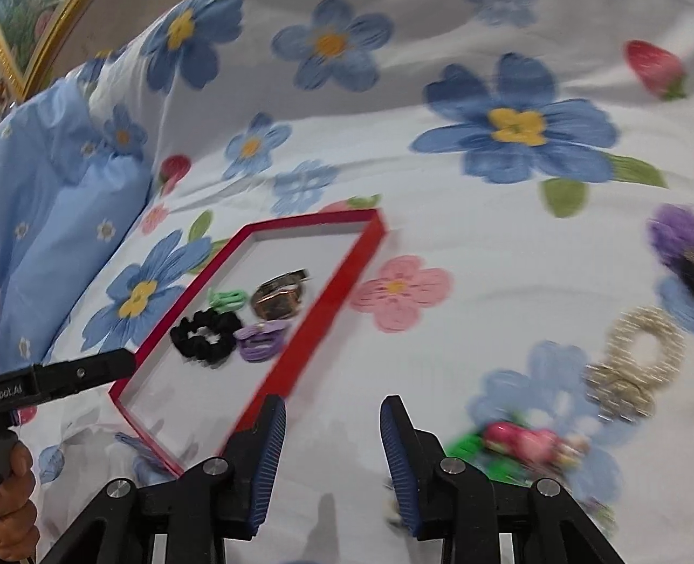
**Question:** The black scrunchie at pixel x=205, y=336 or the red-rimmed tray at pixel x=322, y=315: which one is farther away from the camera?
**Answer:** The black scrunchie.

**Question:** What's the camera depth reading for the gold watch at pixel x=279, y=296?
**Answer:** Around 28.7 cm.

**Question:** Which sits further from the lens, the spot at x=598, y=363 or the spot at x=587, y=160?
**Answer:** The spot at x=587, y=160.

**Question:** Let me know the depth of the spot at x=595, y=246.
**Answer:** Around 22.0 cm.

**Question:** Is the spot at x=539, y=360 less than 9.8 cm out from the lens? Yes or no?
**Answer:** No.

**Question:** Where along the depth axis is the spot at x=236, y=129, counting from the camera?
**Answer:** Around 55.6 cm.

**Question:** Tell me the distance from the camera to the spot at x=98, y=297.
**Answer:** Around 51.0 cm.

